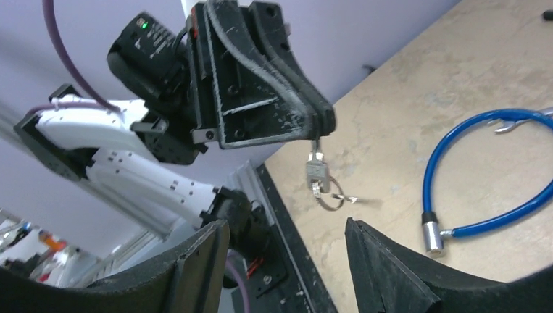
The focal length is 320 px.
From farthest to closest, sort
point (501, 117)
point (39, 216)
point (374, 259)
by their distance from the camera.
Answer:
1. point (39, 216)
2. point (501, 117)
3. point (374, 259)

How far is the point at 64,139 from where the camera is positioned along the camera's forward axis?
1.450 ft

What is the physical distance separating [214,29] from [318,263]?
0.412 metres

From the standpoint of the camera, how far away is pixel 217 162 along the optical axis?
83.7 centimetres

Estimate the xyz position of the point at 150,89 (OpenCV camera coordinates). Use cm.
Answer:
(-11.1, -5.9, 28.3)

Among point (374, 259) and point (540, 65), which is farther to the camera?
point (540, 65)

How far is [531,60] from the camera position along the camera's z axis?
50.9 cm

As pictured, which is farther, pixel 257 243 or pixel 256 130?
pixel 257 243

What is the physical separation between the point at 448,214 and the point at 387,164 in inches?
5.97

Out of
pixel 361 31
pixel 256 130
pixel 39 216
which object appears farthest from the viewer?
pixel 39 216

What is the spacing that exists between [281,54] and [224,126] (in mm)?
60

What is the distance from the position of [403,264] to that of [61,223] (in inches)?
44.53

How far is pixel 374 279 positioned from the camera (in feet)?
0.314

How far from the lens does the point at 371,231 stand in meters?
0.112

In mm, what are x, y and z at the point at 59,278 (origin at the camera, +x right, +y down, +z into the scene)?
(-817, 462, 1214)

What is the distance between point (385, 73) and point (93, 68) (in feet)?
2.111

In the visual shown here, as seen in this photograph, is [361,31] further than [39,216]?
No

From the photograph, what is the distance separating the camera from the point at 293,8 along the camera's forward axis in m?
0.697

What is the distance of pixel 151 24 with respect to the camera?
27.4 cm

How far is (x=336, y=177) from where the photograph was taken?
0.614 meters

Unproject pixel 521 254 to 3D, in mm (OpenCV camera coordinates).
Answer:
(282, 113, 344)

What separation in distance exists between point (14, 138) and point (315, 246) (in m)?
0.654

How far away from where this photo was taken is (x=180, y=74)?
0.927ft
